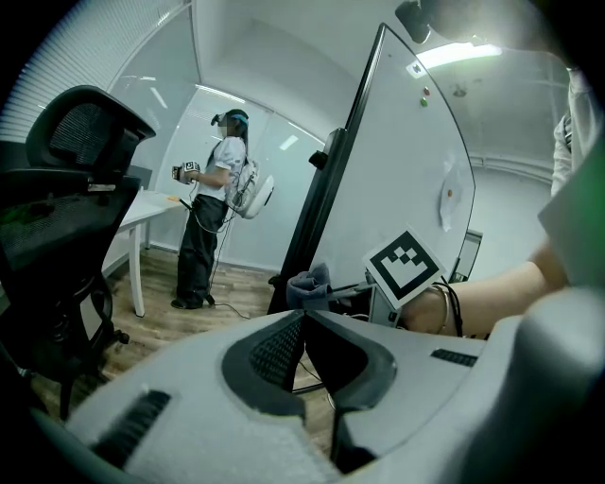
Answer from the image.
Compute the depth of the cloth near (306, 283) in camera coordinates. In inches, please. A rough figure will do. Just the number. 8
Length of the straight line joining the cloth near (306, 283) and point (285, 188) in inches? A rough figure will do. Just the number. 80
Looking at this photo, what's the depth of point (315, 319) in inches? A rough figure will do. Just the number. 4
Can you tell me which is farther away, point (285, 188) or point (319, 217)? point (285, 188)
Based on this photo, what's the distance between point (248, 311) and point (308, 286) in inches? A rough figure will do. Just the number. 52
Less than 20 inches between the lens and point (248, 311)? No.
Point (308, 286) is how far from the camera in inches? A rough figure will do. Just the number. 8
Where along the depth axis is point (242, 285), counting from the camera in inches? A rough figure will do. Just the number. 63
